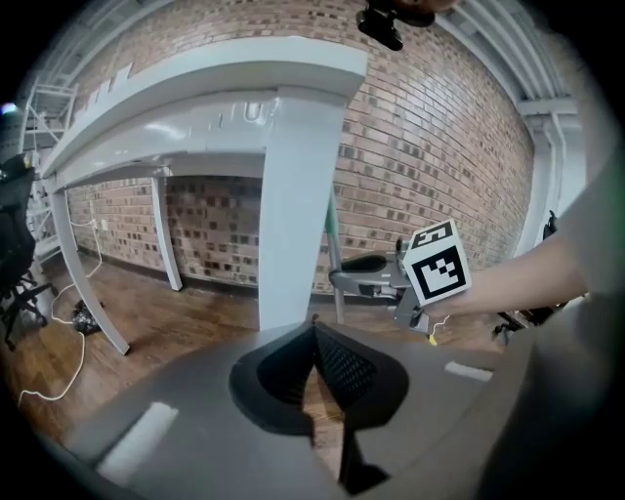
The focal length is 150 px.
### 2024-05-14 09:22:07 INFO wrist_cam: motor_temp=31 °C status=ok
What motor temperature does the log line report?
The log line reports a motor temperature of 31 °C.

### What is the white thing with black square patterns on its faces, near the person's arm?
A cube with printed markers

### the spot at [257, 198] or the table leg seen at [298, 215] nearer to camera
The table leg seen at [298, 215] is the nearer one.

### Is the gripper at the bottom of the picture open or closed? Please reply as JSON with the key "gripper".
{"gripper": "open"}

### Guess how far the spot at [286, 305] is from the lens.
The depth is 14.8 centimeters.

### Camera-to-spot at [237, 306] range?
Roughly 77.0 centimeters from the viewpoint.

### Estimate the camera's range to the spot at [370, 321].
That's 82.6 centimeters.

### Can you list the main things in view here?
There is a white table, a brick wall, a wooden floor, a white cable, a dark chair, a person's arm, a cube with black and white markers, and black gripper fingers.

